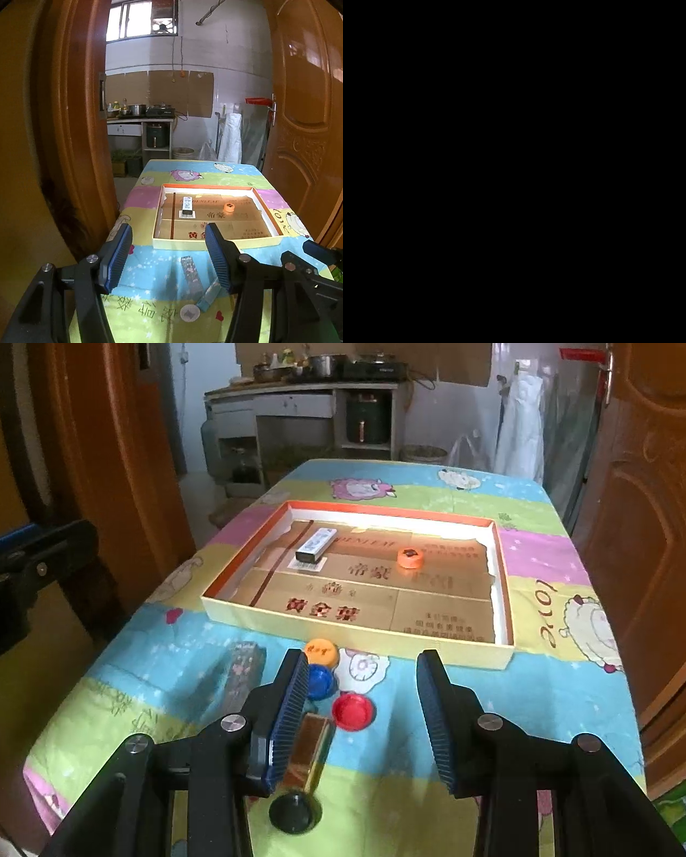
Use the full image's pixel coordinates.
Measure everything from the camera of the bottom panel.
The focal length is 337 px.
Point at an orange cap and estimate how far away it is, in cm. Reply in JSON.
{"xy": [411, 558], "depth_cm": 38.0}
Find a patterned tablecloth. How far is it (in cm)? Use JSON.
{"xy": [561, 711], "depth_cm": 23.1}
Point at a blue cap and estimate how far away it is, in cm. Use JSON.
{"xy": [322, 682], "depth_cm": 25.7}
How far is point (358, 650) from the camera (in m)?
0.291
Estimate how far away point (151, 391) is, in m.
0.296
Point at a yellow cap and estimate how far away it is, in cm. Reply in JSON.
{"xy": [321, 651], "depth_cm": 27.9}
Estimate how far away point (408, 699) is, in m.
0.252
